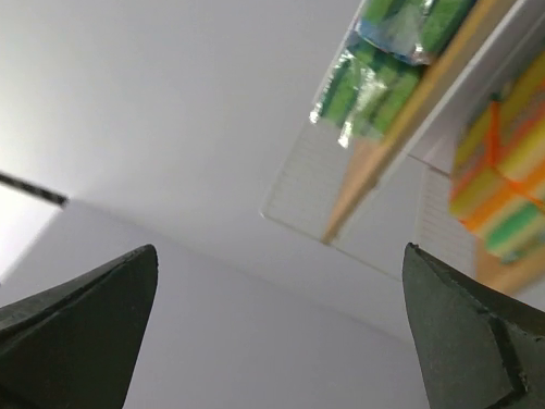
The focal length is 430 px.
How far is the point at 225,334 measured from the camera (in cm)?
84.6

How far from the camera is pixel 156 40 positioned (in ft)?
1.803

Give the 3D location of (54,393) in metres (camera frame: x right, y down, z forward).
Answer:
(-0.045, 0.039, 0.089)

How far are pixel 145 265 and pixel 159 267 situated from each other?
78.5cm

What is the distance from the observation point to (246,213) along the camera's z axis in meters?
0.765

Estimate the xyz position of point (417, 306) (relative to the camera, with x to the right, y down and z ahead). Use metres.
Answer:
(0.044, 0.031, 0.129)

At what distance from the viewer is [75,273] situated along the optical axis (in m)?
0.834

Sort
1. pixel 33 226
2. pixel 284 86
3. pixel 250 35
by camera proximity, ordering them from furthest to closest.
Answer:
pixel 33 226 → pixel 284 86 → pixel 250 35

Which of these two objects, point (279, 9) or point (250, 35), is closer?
point (279, 9)

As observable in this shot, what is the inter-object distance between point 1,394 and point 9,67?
0.758 m

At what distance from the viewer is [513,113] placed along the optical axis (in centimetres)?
36.7

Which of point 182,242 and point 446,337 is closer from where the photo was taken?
point 446,337

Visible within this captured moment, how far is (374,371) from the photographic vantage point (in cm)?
87.7

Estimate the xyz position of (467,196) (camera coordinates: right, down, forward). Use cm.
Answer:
(18.6, -0.8, 39.8)

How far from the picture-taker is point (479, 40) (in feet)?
0.778

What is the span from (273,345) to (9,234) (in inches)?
31.57

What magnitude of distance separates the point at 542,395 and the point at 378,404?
87.6cm

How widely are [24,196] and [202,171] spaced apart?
0.513 m

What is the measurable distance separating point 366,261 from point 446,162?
0.273 metres

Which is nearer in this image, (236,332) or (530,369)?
(530,369)

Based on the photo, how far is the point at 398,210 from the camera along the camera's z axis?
2.077 ft

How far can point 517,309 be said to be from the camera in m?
0.088

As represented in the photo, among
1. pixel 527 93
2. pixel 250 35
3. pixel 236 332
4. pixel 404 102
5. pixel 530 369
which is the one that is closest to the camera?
pixel 530 369
